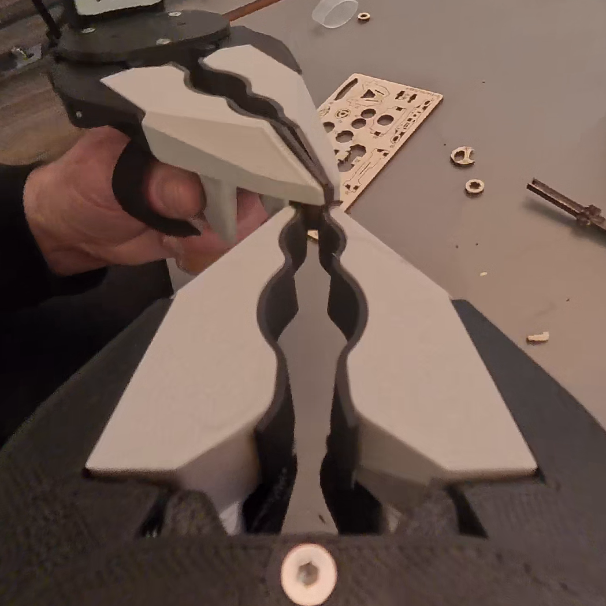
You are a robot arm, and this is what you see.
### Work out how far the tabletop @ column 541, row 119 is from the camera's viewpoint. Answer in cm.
It's 32.2cm away.

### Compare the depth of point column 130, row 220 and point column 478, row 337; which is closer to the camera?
Should be point column 478, row 337.

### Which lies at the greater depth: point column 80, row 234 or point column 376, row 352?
Point column 80, row 234 is the more distant one.

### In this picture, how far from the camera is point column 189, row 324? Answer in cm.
It's 8.9cm away.

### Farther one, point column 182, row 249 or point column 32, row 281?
Point column 32, row 281, it's more distant.

